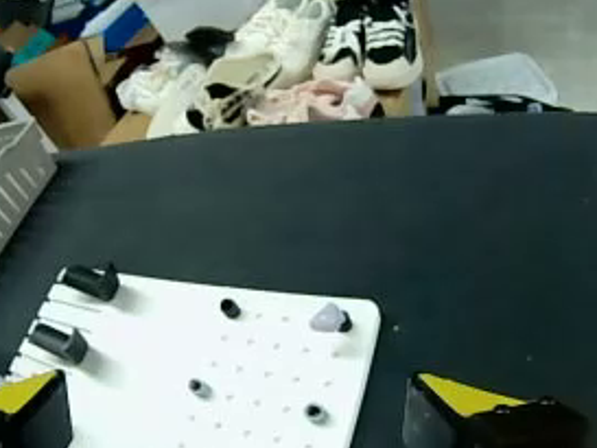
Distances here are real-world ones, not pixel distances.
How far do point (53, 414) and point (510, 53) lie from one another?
1913 millimetres

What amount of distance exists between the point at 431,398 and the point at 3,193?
0.544 m

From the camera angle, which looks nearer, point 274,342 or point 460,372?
point 460,372

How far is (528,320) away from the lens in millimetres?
255

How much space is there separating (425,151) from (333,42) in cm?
59.3

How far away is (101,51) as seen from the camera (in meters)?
1.810

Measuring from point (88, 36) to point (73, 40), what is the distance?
118.5 centimetres

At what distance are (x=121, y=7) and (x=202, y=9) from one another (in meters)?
1.216

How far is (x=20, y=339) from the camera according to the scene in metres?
0.371

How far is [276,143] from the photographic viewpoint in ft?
1.425

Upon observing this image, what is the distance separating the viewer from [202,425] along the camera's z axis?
268 millimetres

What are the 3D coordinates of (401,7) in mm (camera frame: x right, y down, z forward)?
(219, -433, 847)

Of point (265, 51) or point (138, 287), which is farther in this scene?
point (265, 51)

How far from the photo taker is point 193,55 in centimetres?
102.7

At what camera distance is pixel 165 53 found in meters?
1.080

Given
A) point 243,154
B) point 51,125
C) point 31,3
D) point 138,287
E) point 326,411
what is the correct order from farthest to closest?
point 31,3, point 51,125, point 243,154, point 138,287, point 326,411

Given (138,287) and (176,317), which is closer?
(176,317)

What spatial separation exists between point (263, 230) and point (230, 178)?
81 millimetres

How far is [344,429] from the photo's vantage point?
24.3 cm

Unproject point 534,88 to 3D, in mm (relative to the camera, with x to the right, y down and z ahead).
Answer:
(820, -449, 1387)

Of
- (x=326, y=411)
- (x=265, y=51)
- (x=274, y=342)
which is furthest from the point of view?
(x=265, y=51)

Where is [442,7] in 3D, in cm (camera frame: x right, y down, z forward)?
(72.2, -102.6, 197.7)

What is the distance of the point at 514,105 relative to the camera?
3.944 feet
